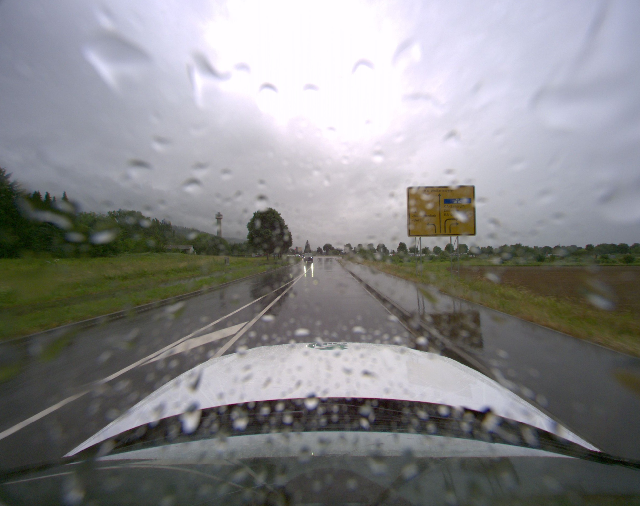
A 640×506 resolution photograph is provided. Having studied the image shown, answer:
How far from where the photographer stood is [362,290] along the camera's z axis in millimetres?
9479

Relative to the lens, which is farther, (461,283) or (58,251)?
(58,251)

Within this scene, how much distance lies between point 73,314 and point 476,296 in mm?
10754

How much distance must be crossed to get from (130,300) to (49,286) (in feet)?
17.7

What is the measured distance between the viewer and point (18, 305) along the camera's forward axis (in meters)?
8.12

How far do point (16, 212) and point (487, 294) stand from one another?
70.6 m

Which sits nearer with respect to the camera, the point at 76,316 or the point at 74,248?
the point at 76,316

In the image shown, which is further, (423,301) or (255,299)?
(255,299)

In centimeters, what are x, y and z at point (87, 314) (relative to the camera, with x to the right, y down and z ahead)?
(-636, 165, 642)

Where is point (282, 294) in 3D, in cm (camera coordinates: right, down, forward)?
(-160, 158, 902)

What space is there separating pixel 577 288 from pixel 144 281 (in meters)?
44.8

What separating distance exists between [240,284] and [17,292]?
9.52 m

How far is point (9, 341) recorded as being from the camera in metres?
4.77

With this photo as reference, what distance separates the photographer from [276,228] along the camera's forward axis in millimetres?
55262

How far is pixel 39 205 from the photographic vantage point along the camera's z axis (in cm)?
5821

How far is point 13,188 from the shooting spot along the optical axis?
43355 mm

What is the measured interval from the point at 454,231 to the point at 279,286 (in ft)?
31.5

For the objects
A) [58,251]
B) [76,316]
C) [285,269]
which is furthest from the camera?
[58,251]

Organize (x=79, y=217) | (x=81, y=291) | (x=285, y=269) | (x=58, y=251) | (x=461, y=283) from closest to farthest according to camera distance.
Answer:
(x=461, y=283), (x=81, y=291), (x=285, y=269), (x=58, y=251), (x=79, y=217)

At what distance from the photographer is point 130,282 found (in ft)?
43.3

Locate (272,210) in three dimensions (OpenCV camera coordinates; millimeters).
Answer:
(-11005, -8645, 50914)

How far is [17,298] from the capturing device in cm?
850

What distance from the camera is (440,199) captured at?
12.9m
